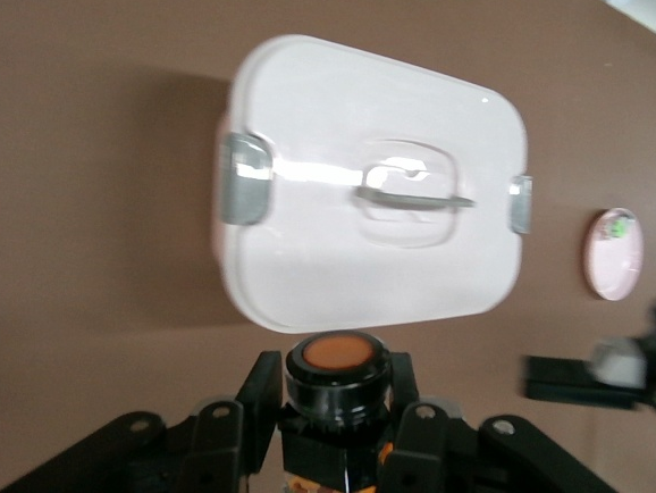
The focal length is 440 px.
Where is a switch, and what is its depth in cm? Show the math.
Location: (338, 359)
Opposite edges: (286, 381), (389, 381)
Apparent span = 389 − 286 = 103 px
Actual span ≈ 3.2 cm
Depth = focal length × actual span / apparent span = 440 × 3.2 / 103 = 13.7 cm
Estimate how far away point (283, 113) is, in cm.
32.9
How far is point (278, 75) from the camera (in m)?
0.326
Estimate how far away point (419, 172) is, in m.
0.407
